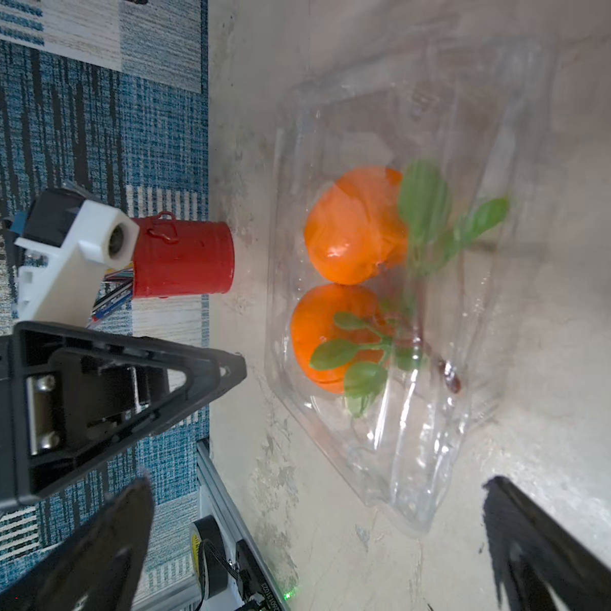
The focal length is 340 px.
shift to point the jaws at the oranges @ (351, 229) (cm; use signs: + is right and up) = [1.6, 3.9]
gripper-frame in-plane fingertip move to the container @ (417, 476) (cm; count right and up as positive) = [6.1, -10.1]
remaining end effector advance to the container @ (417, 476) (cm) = 8.6
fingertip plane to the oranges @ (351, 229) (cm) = 11.7
